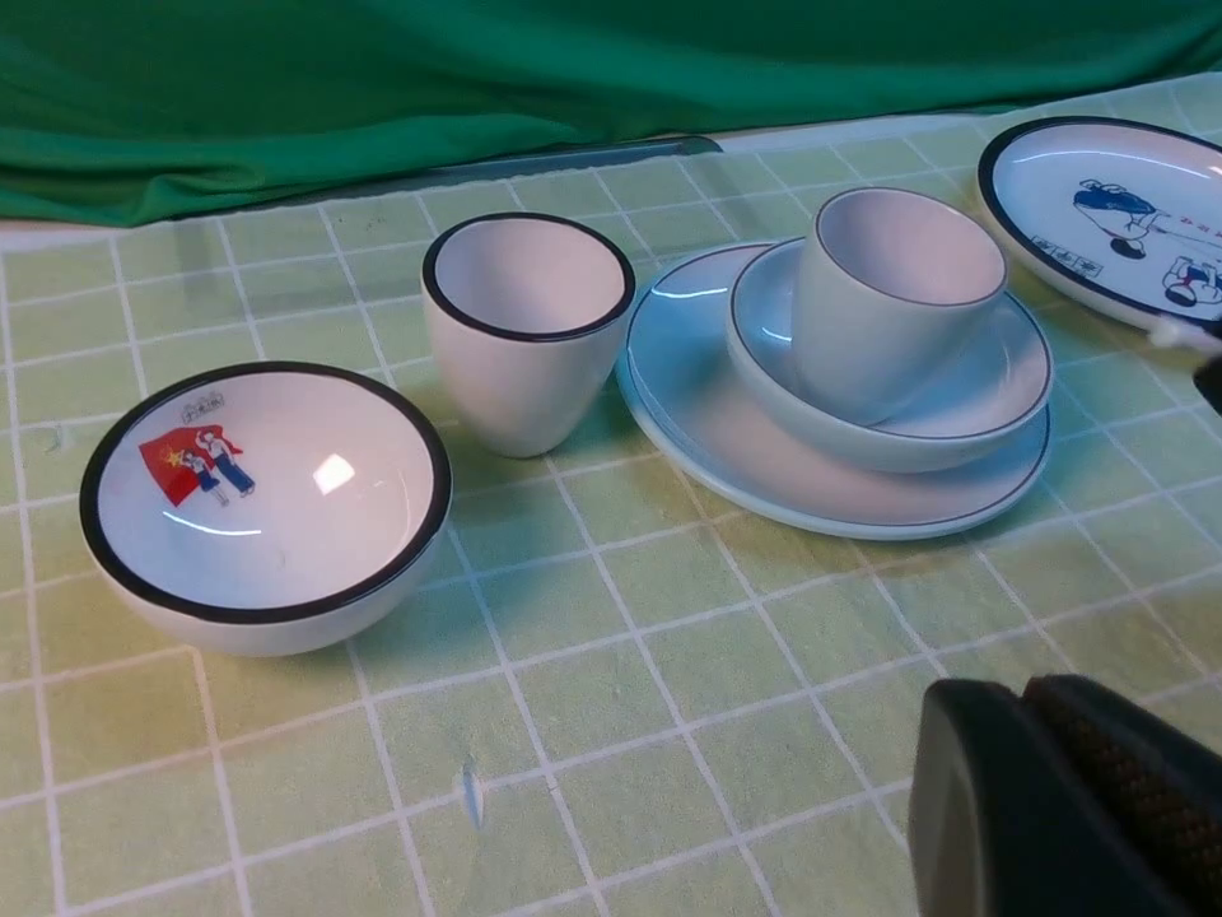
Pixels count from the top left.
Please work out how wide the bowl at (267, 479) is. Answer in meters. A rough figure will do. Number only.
0.11
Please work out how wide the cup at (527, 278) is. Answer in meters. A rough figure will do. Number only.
0.07
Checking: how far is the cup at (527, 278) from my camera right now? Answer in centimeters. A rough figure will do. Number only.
44
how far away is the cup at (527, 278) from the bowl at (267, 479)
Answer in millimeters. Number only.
123
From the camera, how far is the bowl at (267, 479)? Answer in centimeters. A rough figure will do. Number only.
41
